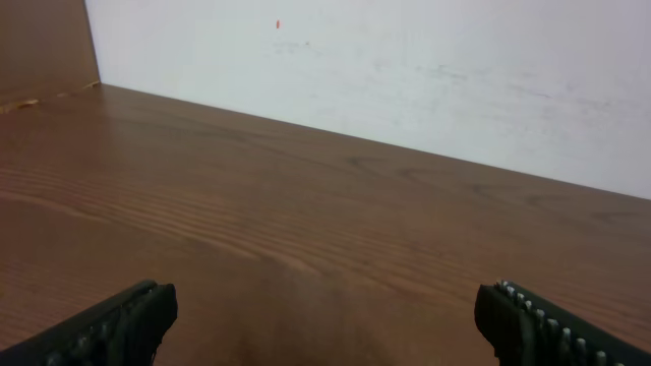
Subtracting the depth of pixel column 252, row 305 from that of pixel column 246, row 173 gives 0.173 metres.
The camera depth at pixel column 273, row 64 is 0.577 metres.
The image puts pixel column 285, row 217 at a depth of 0.386 metres.
